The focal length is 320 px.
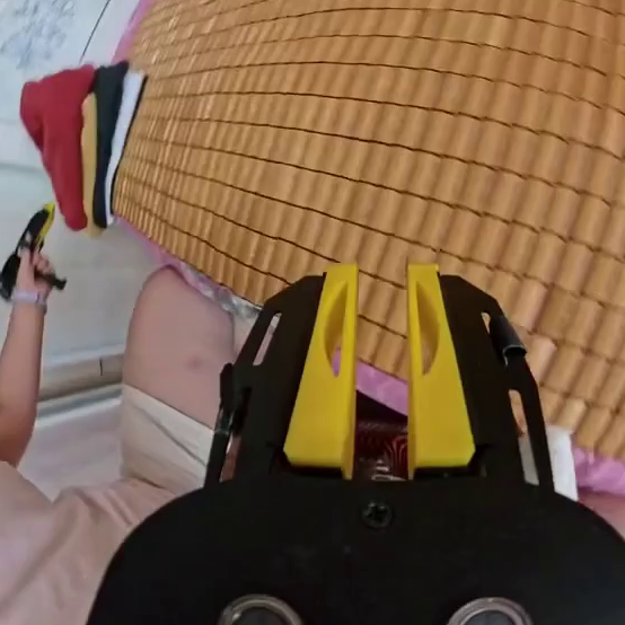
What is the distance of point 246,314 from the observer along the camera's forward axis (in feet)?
0.886

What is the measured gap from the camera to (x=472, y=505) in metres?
0.045

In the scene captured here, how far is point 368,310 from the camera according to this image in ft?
0.743

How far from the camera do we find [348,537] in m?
0.046
